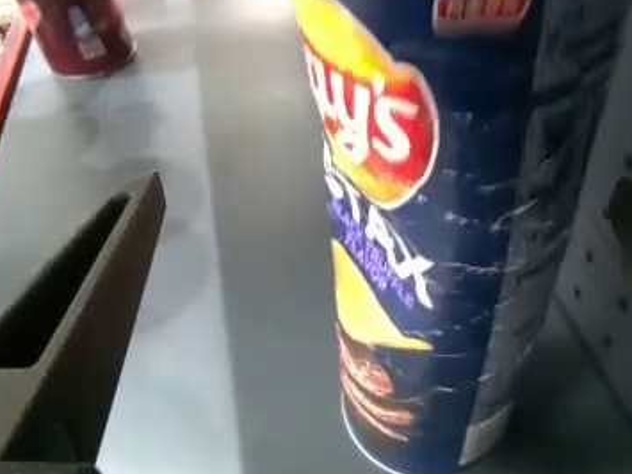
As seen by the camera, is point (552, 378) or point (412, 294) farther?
point (552, 378)

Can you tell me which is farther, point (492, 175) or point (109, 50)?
point (109, 50)

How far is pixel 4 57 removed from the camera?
0.459 meters

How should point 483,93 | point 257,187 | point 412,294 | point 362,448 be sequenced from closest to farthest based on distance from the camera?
1. point 483,93
2. point 412,294
3. point 362,448
4. point 257,187

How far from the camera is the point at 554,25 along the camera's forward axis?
0.083 m

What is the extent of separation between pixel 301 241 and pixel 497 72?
0.225 m

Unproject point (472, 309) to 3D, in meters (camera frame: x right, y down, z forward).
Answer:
(0.036, 0.017, 0.132)

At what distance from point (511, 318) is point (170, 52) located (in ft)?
1.259

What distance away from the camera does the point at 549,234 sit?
0.399ft

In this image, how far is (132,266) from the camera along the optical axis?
4.21 inches

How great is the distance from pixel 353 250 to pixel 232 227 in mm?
186

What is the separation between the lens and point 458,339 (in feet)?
0.467

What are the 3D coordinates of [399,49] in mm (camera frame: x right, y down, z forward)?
(13, -30, 90)

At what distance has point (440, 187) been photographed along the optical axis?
4.25 inches

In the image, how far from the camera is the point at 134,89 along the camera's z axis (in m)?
0.418

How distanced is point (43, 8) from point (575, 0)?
1.313 feet

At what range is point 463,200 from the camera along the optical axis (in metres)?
0.108

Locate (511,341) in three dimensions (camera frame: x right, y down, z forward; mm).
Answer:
(51, 27, 149)

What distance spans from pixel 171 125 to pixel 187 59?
0.079 meters

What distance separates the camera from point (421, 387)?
0.166 m

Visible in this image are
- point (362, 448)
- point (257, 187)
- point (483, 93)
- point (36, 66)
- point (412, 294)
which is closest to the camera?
point (483, 93)

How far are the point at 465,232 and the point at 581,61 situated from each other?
0.127 feet

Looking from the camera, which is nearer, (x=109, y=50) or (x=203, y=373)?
(x=203, y=373)
